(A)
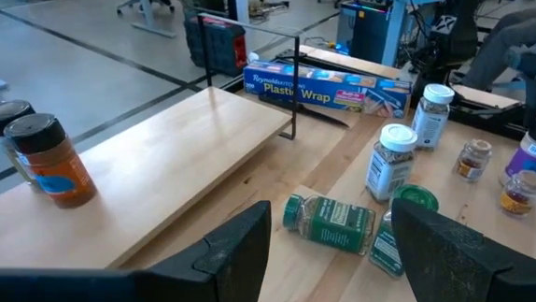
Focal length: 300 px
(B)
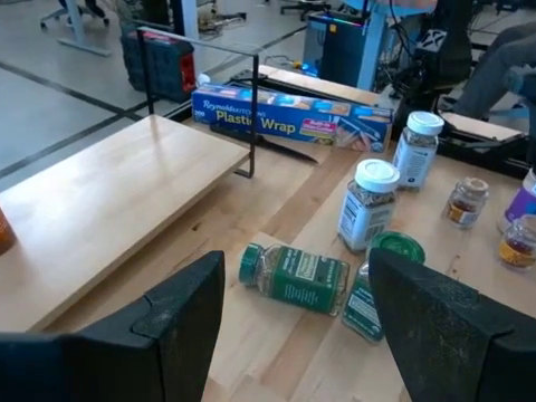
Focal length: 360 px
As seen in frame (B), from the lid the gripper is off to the left.
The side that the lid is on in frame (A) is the right.
